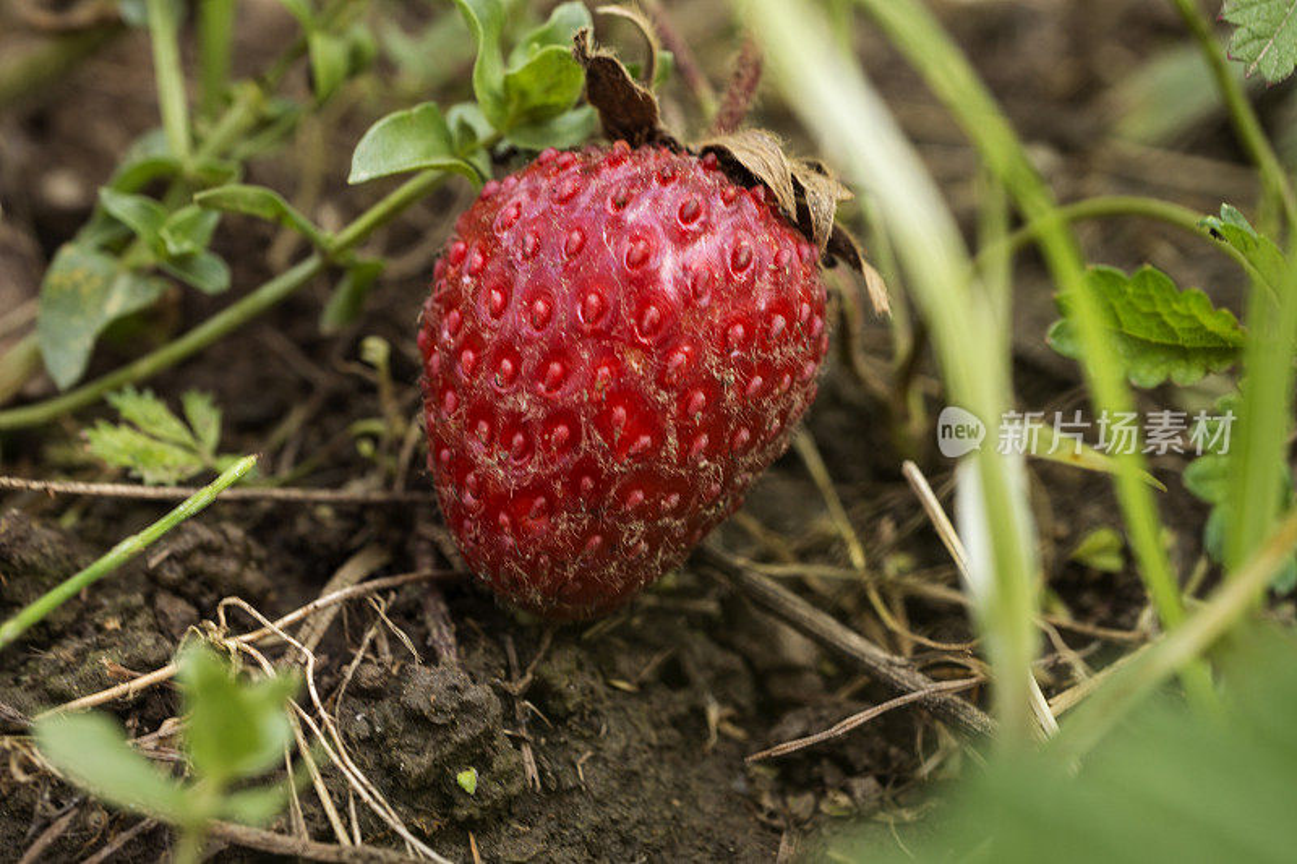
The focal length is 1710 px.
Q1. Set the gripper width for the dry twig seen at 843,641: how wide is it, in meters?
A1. 0.002 m

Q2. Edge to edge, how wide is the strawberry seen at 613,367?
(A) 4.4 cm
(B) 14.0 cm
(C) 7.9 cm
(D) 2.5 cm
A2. D

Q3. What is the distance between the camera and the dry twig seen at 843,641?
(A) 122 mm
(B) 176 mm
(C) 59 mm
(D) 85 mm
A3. A

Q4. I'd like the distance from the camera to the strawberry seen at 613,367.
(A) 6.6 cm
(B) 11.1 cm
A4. B

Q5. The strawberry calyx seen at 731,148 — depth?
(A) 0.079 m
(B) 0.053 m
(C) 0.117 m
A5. C

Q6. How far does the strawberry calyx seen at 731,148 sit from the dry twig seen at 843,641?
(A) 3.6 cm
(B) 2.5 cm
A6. A

